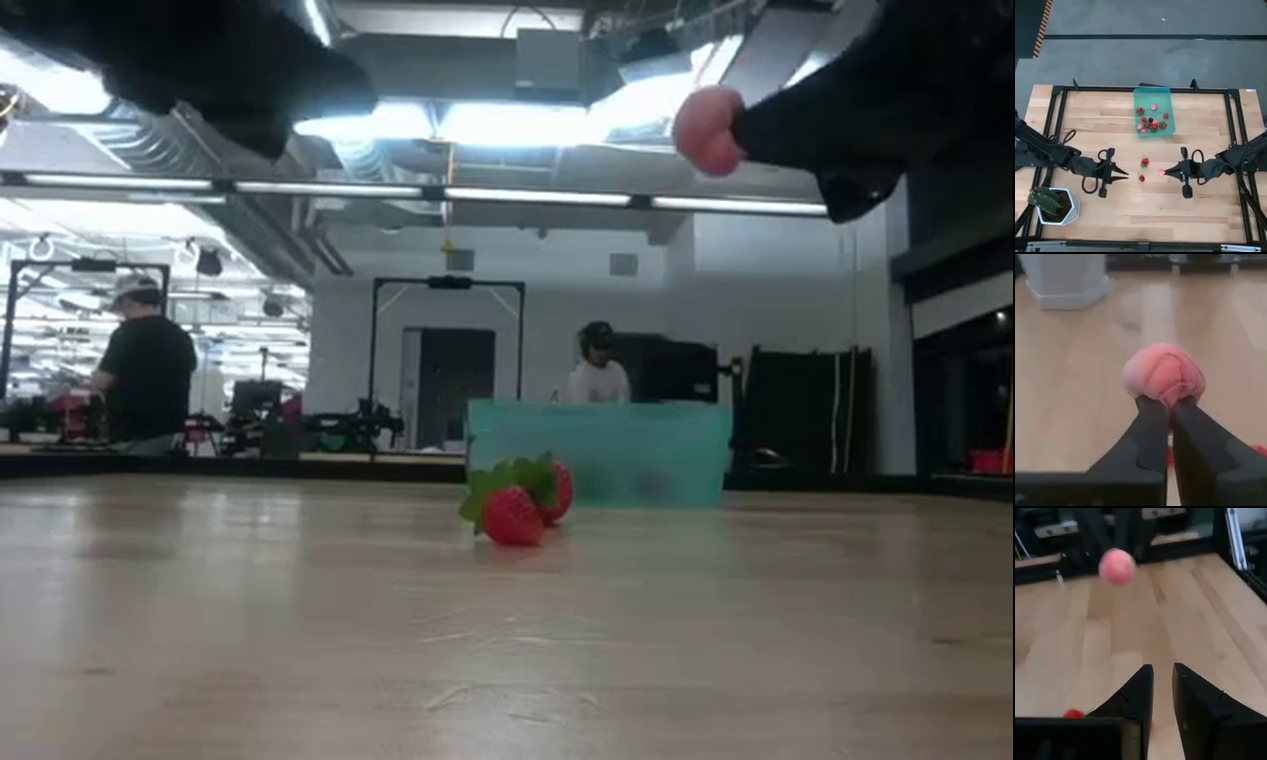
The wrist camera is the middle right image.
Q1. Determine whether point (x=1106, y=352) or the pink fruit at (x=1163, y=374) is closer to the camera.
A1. pink fruit at (x=1163, y=374)

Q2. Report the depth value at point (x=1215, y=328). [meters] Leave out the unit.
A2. 0.433

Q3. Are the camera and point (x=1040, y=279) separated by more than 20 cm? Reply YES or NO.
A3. YES

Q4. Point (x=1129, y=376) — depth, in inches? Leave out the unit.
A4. 4.4

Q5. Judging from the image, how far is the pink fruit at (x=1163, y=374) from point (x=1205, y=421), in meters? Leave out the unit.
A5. 0.026

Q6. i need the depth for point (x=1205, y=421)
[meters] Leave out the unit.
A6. 0.085

